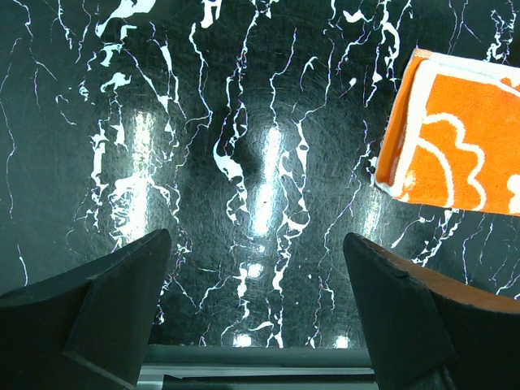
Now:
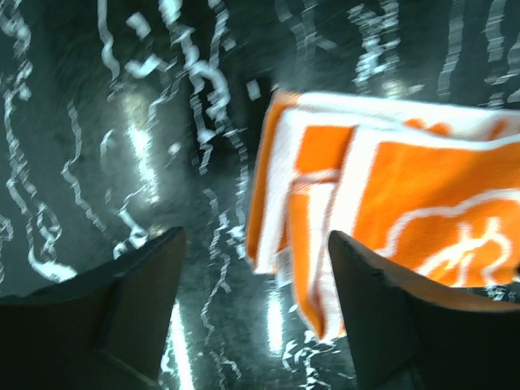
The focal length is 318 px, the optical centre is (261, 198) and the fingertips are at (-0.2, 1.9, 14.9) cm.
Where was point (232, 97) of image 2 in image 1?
[400, 54]
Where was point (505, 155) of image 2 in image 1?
out of view
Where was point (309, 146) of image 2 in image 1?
[438, 90]
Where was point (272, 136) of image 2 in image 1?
[412, 80]
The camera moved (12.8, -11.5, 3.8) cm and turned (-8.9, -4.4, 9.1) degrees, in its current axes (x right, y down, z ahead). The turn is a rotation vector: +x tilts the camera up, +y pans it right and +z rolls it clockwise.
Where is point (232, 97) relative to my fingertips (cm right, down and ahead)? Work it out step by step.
Match in image 1: (400, 54)
Lens distortion: small
With the camera's turn undone = (400, 54) rotated by (8.9, 4.4, -9.1) degrees = (413, -43)
Shift in x = 413 − 232 = 181 px
Pixels from centre = 413 − 261 = 152 px
Depth = (focal length × move right − pixels from centre × move ahead) / shift = (318 × 12.8 − 152 × 3.8) / 181 = (4070.4 − 577.6) / 181 = 3492.8 / 181 = 19.3 cm
Right of the camera = (x − centre x) × depth / focal length = (232 − 261) × 19.3 / 318 = -1.8 cm
Down from the camera = (y − centre y) × depth / focal length = (97 − 198) × 19.3 / 318 = -6.1 cm
From the fingertips = (right, down, depth) − fingertips = (-1.8, -6.1, 19.3) − (-0.2, 1.9, 14.9) = (-1.6, -8.0, 4.4) cm
Would closing now pinch that exact spot? no
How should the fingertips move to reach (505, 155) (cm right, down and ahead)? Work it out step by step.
Match in image 1: out of view, so can't triangulate
Depth ≈ 19.9 cm
Right of the camera ≈ 15.5 cm
Down from the camera ≈ -2.7 cm
From the fingertips = (right, down, depth) − fingertips = (15.5, -2.7, 19.9) − (-0.2, 1.9, 14.9) = (15.7, -4.6, 5.0) cm
Would closing now pinch that exact spot? no
